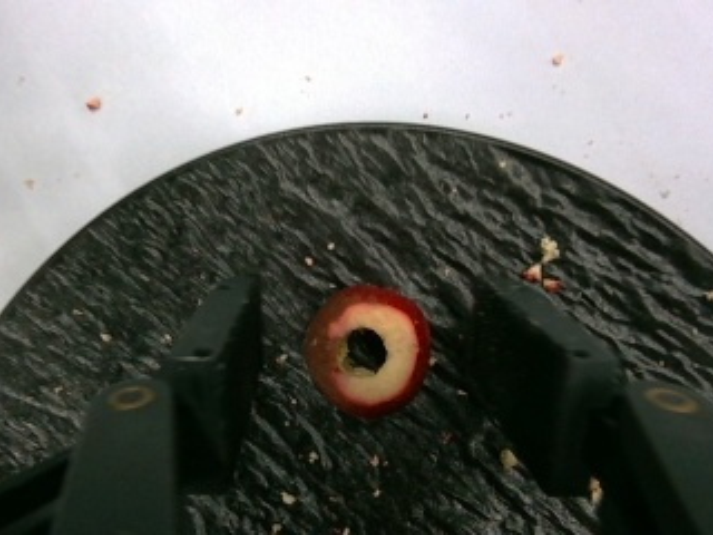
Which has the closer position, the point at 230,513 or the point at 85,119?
the point at 230,513

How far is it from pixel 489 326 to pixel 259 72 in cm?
10.9

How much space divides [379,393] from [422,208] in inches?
1.83

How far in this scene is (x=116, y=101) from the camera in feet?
0.49

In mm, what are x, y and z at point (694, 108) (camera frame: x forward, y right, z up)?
(144, 96, 45)

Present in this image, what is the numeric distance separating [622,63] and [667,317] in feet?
0.26

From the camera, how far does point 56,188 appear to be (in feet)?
0.47

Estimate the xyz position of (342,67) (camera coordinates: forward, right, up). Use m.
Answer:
(0.150, -0.005, 0.062)

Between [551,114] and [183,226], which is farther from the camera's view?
[551,114]

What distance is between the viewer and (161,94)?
0.15 meters

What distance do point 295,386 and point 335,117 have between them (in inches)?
3.17

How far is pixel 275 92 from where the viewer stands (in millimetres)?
149

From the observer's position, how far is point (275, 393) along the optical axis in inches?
4.73

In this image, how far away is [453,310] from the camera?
121 mm

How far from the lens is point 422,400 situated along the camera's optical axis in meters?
0.12

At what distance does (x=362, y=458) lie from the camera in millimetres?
117

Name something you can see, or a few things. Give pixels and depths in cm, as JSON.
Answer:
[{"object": "black slate plate", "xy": [631, 277], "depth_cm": 11.5}]
